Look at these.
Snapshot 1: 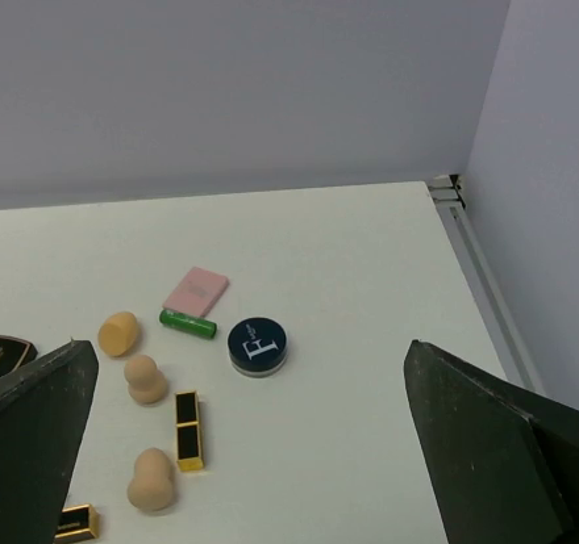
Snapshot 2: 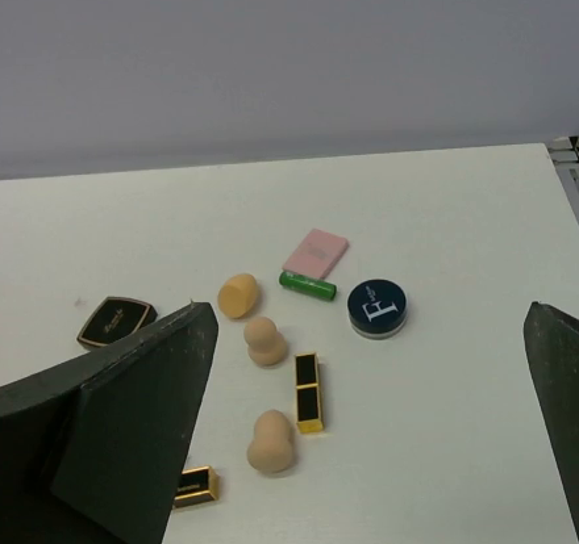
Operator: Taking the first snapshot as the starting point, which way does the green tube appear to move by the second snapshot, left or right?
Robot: right
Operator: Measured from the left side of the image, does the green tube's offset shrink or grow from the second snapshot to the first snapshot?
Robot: shrink
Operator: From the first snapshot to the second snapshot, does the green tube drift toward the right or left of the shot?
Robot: right
